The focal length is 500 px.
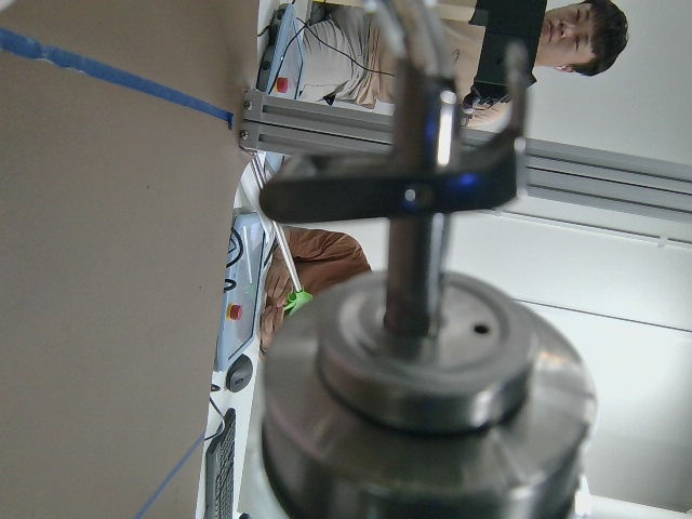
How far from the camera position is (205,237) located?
537 millimetres

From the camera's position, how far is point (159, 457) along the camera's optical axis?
519 millimetres

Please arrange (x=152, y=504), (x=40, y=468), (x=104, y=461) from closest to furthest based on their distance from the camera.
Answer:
(x=40, y=468)
(x=104, y=461)
(x=152, y=504)

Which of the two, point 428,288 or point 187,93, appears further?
point 187,93

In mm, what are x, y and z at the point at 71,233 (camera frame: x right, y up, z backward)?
(-171, 15, -310)

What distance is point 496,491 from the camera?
0.107m

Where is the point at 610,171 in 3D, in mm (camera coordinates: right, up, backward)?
(280, 92, -532)

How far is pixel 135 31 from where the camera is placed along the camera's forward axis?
1.108 ft

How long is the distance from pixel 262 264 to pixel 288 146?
1.843 feet

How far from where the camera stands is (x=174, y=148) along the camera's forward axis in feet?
1.401

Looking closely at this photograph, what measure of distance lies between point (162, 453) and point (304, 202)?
48.5cm

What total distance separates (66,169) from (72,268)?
64mm

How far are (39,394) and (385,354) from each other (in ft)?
0.905

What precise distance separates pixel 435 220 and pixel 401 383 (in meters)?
0.041

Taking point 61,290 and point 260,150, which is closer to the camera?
point 61,290

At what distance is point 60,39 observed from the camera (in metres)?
0.268

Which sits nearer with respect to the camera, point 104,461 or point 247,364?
point 104,461

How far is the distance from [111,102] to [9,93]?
0.088m

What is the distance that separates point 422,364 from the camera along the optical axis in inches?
4.73

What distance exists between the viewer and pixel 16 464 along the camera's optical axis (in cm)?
29.6

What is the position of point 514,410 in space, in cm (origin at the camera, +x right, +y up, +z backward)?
(4.0, -3.7, -12.1)

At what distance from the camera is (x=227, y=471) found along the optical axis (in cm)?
116.9

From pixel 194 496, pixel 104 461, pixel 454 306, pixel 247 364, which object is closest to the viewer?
pixel 454 306
